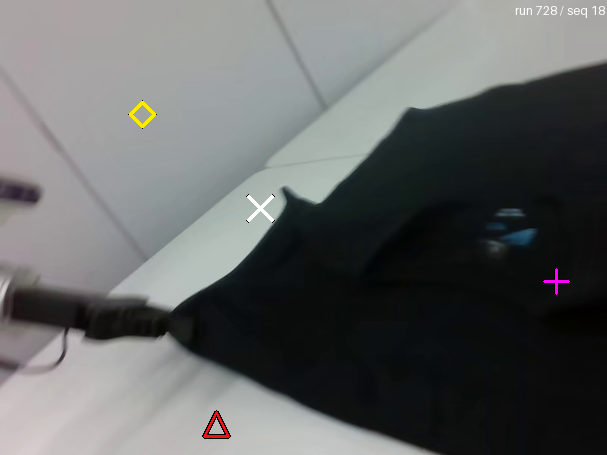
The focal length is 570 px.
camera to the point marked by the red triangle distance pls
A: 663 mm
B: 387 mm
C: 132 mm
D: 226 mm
B

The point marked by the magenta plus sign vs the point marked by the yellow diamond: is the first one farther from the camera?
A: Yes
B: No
B

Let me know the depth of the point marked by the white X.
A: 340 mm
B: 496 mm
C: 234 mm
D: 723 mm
D

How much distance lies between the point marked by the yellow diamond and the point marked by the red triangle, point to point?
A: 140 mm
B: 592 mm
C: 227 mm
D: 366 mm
B

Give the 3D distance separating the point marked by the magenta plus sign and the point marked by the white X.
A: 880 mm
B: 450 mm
B

